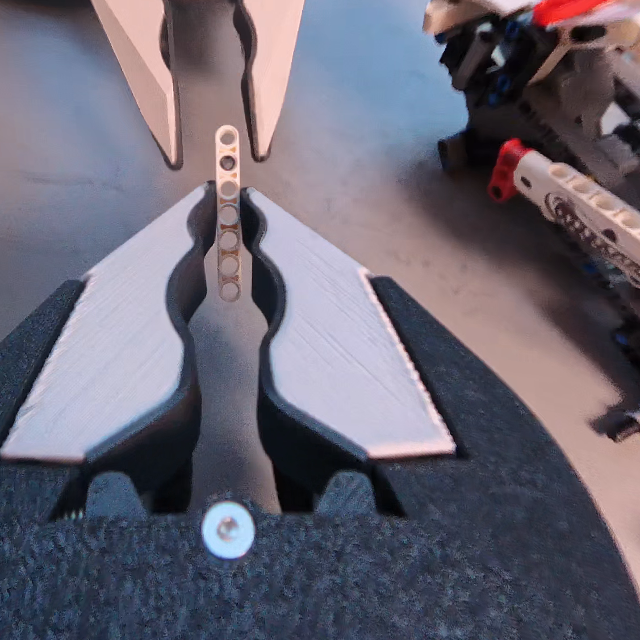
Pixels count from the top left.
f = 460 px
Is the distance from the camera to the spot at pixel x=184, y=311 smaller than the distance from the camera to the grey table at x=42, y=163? Yes.
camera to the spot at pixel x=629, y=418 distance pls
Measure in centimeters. 18.0 centimeters.
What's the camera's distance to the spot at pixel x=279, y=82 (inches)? 5.7 inches.
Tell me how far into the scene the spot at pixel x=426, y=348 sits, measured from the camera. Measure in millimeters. 87 millimeters.
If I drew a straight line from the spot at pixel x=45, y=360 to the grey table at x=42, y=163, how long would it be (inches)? 6.8 inches.
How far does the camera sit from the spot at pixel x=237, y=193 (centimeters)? 13.3 centimeters.
